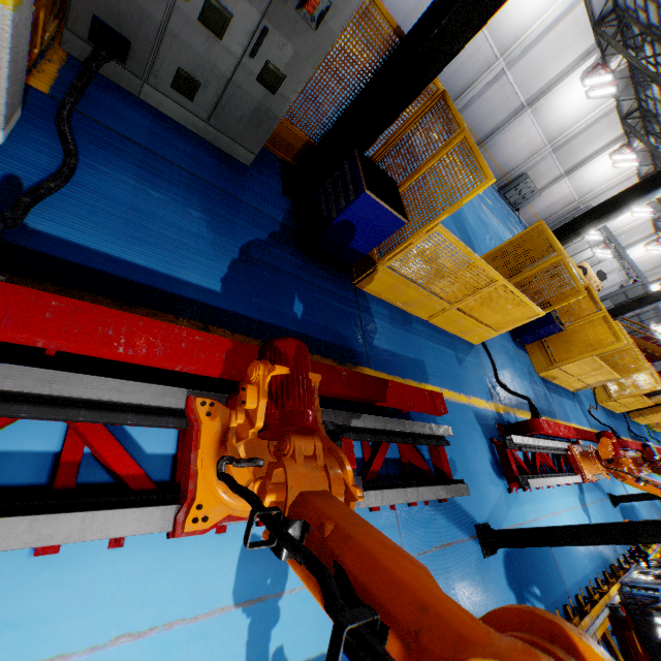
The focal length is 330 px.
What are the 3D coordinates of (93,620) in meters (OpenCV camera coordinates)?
(-1.26, 1.54, 1.75)

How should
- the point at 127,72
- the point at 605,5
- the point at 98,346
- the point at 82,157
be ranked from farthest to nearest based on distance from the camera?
the point at 605,5, the point at 127,72, the point at 82,157, the point at 98,346

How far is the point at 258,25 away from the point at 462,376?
19.3ft

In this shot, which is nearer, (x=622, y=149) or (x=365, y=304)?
(x=365, y=304)

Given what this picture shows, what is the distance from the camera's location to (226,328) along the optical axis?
10.3 ft

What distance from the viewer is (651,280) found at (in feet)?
137

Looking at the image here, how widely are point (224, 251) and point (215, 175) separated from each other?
1156 millimetres

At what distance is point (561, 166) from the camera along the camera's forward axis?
2541cm

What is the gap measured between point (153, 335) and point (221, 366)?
18.1 inches

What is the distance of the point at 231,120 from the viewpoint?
399cm

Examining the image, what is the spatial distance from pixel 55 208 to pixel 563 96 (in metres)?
28.4

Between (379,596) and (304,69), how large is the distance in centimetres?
452

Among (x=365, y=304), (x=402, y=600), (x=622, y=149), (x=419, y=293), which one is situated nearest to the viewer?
(x=402, y=600)

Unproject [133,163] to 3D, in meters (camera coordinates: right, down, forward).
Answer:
(-1.93, -1.64, 3.25)

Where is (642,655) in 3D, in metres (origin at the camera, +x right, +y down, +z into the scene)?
(5.93, 6.16, 6.27)

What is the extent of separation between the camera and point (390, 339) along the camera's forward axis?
5.10m

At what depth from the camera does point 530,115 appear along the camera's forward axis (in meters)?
21.6

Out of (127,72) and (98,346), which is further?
(127,72)

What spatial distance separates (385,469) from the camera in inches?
148

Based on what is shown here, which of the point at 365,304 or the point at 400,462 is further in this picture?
the point at 365,304

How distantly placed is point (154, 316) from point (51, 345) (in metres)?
1.03

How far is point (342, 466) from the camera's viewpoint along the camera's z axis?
1647 mm

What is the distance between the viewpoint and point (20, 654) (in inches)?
61.1
